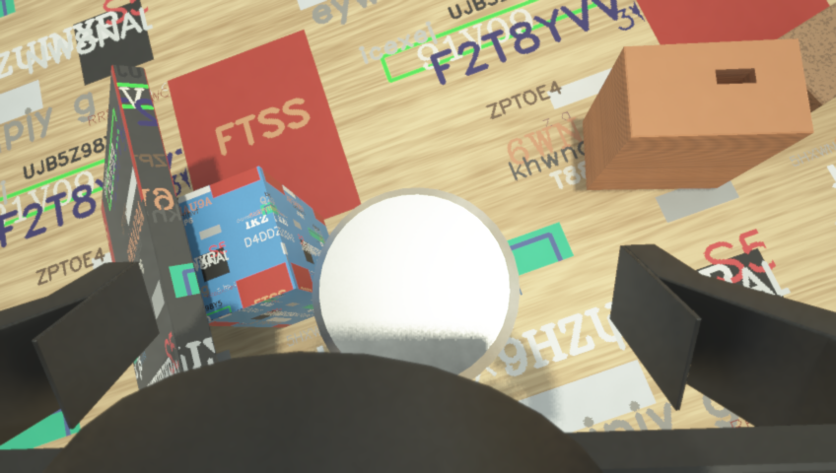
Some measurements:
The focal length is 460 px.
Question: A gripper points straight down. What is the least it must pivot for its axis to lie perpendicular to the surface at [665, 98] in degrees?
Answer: Approximately 0 degrees

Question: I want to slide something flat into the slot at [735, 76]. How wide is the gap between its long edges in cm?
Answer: Approximately 0.7 cm

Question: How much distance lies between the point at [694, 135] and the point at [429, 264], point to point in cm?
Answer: Approximately 12.9 cm

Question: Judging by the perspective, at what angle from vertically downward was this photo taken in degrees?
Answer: Approximately 13 degrees

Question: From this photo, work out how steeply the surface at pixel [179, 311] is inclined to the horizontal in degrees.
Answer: Approximately 42 degrees

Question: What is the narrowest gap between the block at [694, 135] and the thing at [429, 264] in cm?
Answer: Approximately 7.5 cm

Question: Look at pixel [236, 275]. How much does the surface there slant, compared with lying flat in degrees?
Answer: Approximately 0 degrees

